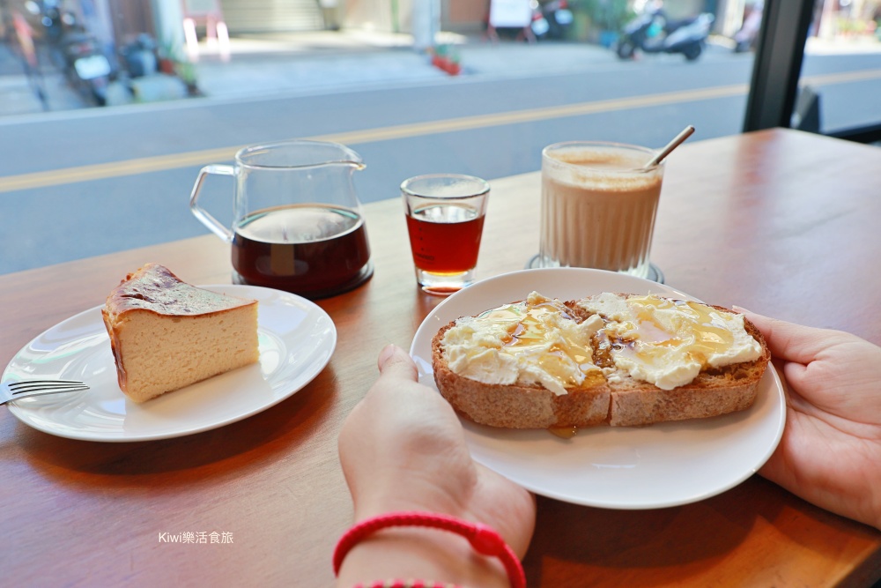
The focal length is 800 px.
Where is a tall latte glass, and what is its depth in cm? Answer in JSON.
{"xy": [598, 206], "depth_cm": 56.6}
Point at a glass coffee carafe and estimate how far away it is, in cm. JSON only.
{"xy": [293, 217], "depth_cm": 56.6}
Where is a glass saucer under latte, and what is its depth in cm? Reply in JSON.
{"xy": [651, 270], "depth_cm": 61.2}
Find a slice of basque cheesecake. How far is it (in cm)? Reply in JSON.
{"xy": [175, 332], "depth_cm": 44.5}
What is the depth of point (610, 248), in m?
0.582
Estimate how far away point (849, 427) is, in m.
0.400
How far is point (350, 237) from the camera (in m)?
0.559
